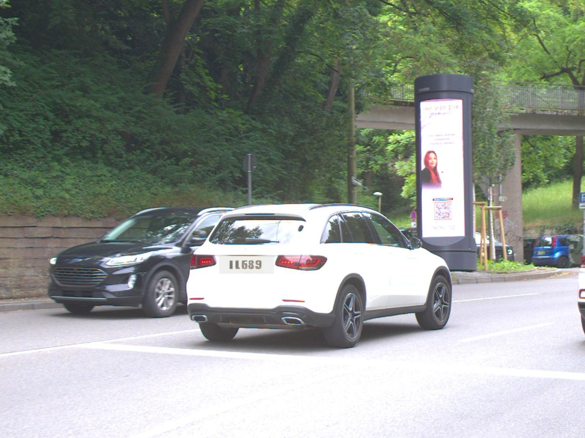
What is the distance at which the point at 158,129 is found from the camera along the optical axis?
29937 millimetres

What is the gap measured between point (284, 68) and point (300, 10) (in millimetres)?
3290

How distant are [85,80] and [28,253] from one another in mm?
4360

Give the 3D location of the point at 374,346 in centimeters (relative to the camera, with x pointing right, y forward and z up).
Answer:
(94, 1602, -147)

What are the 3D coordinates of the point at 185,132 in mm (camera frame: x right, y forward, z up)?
(-2378, 30816, 1910)

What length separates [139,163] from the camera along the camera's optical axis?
29.3 meters

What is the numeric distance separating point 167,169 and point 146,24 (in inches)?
289

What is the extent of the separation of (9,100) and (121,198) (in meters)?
3.24

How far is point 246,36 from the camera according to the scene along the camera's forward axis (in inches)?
1414

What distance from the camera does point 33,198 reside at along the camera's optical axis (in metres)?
26.2

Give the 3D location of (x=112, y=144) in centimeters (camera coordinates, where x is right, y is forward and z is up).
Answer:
(-374, 2881, 154)

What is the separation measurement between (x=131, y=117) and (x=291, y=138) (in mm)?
9420

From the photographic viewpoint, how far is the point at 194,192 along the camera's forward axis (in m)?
29.6

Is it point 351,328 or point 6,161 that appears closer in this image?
point 351,328

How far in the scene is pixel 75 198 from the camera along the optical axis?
2695cm

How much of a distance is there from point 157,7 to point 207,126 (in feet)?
26.6

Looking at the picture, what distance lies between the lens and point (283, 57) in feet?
121

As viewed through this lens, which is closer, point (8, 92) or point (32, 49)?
point (8, 92)

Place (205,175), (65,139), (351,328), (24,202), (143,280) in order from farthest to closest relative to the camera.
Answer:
(205,175) → (65,139) → (24,202) → (143,280) → (351,328)

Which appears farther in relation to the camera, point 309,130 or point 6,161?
point 309,130

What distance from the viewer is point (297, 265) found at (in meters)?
14.8

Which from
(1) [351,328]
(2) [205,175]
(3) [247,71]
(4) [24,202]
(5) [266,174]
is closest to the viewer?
(1) [351,328]

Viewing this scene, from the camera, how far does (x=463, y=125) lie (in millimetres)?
33198
